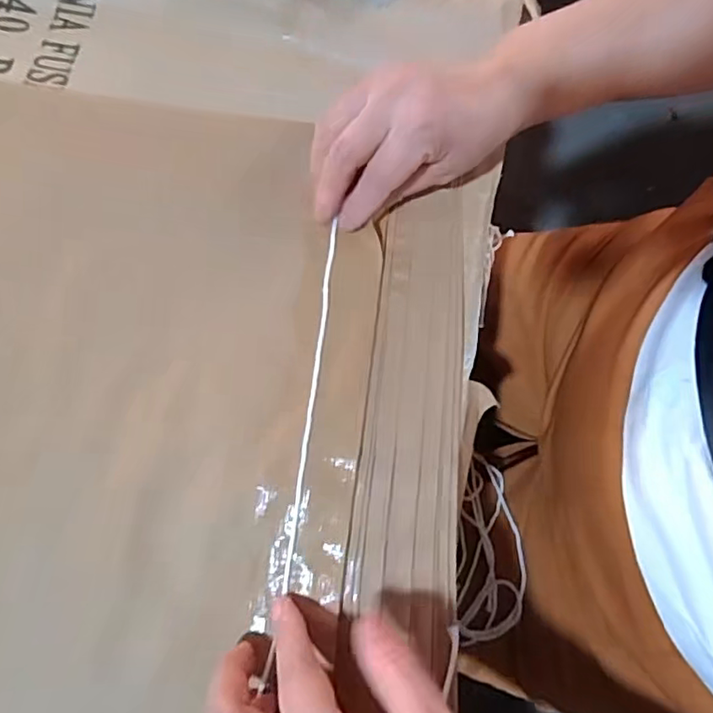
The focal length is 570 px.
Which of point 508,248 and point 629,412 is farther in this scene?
point 508,248

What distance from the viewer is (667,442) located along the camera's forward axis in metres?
0.291

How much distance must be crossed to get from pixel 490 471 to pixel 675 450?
0.640ft

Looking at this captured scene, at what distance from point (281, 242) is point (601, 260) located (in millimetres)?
252

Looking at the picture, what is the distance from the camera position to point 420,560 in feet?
1.018

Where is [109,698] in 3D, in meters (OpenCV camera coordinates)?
(-0.111, 0.152, 0.289)

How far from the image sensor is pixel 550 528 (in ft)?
1.338

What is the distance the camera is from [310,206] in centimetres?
32.9

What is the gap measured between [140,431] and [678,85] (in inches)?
14.48

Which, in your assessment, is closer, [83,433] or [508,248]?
[83,433]

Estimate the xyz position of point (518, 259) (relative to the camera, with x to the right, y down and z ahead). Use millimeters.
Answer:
(136, -83, 466)

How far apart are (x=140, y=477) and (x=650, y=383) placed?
0.273m

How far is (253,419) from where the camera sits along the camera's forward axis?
0.322 m

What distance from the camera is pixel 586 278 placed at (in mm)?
425

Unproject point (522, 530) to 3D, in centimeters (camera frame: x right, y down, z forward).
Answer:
(12.1, 12.3, 42.7)

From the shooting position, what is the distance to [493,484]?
462 mm

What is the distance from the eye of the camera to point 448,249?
1.139 ft

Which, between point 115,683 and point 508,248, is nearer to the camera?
point 115,683

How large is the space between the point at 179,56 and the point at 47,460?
26.5cm

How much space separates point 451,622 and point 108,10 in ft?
1.462

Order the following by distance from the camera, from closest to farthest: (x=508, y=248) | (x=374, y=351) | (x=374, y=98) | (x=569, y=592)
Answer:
(x=374, y=98), (x=374, y=351), (x=569, y=592), (x=508, y=248)

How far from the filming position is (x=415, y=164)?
29.3 centimetres

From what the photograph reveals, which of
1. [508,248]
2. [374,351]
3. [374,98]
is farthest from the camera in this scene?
[508,248]
